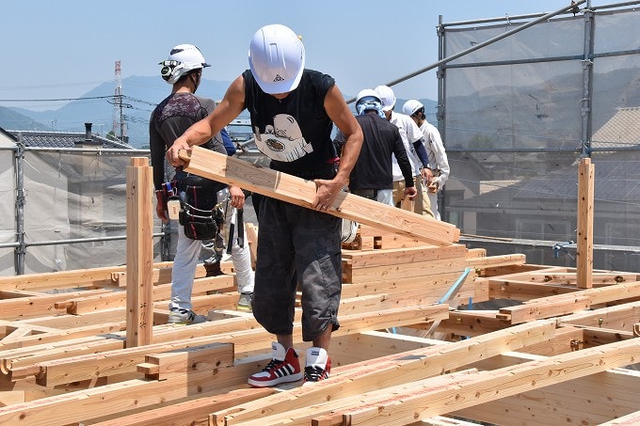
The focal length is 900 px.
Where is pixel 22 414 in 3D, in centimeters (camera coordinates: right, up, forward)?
(-112, -76, 340)

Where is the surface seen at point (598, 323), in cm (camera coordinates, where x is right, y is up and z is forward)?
(186, -74, 605)

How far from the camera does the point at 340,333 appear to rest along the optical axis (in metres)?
5.04

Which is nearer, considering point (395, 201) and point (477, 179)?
point (395, 201)

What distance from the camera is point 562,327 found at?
5523 millimetres

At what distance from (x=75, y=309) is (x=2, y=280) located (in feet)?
4.51

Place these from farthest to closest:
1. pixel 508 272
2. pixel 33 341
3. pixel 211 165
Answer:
pixel 508 272
pixel 33 341
pixel 211 165

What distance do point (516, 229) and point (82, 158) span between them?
5925 mm

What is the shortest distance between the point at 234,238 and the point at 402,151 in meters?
2.49

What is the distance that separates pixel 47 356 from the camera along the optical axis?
4316mm

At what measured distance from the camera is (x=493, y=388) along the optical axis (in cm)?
383

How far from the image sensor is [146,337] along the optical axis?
14.9ft

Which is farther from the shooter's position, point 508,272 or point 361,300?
point 508,272

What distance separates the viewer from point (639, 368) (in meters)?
9.55

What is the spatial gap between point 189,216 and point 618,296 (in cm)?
363

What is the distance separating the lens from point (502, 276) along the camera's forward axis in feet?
28.0

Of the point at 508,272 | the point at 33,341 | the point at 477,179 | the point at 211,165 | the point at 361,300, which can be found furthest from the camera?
the point at 477,179

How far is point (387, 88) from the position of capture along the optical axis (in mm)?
8984

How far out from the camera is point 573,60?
1216 cm

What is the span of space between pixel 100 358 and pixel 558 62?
9.61 metres

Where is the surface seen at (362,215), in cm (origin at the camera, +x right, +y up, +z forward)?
(20, -1, 420)

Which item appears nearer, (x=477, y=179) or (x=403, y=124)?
(x=403, y=124)

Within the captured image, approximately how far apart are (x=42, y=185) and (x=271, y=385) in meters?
7.19
